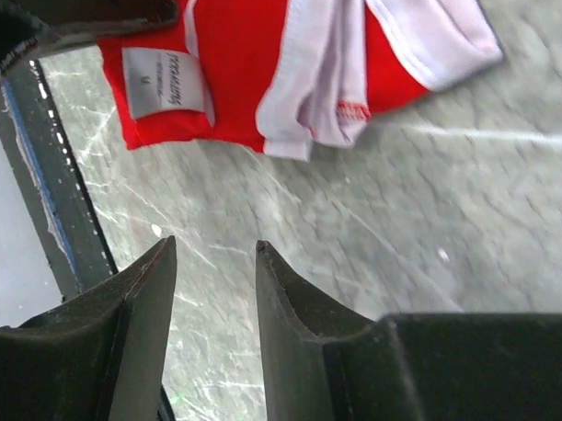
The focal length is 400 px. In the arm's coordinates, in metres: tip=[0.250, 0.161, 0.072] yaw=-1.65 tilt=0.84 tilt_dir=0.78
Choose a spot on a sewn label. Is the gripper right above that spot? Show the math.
Sewn label: pixel (163, 73)
Spot straight below the gripper: (302, 202)
Offset right in the picture ≈ -0.051 m
Offset up in the picture ≈ 0.059 m
Picture right, in the arm's axes = (cos(yaw), sin(yaw)) = (cos(-1.65), sin(-1.65)) = (-0.079, -0.997)
Picture up, in the arm's axes = (-sin(yaw), cos(yaw)) = (0.997, -0.079)
Move = offset right × picture right + offset up × picture up = -0.051 × (-0.079, -0.997) + 0.059 × (0.997, -0.079) = (0.063, 0.046) m
Goal = tip + move = (0.250, 0.161) + (0.063, 0.046) = (0.313, 0.207) m
Distance to move = √(0.063² + 0.046²) = 0.078 m
Lined up (within 0.02 m)? 0.078 ≥ 0.02, so no
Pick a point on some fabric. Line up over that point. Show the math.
Fabric: pixel (320, 51)
Spot straight below the gripper: (302, 202)
Offset right in the picture ≈ 0.019 m
Offset up in the picture ≈ 0.070 m
Picture right, in the arm's axes = (cos(yaw), sin(yaw)) = (cos(-1.65), sin(-1.65)) = (-0.079, -0.997)
Picture up, in the arm's axes = (-sin(yaw), cos(yaw)) = (0.997, -0.079)
Move = offset right × picture right + offset up × picture up = 0.019 × (-0.079, -0.997) + 0.070 × (0.997, -0.079) = (0.068, -0.024) m
Goal = tip + move = (0.250, 0.161) + (0.068, -0.024) = (0.318, 0.137) m
Distance to move = √(0.068² + (-0.024)²) = 0.072 m
Lined up before moving (within 0.02 m)? 0.072 ≥ 0.02, so no
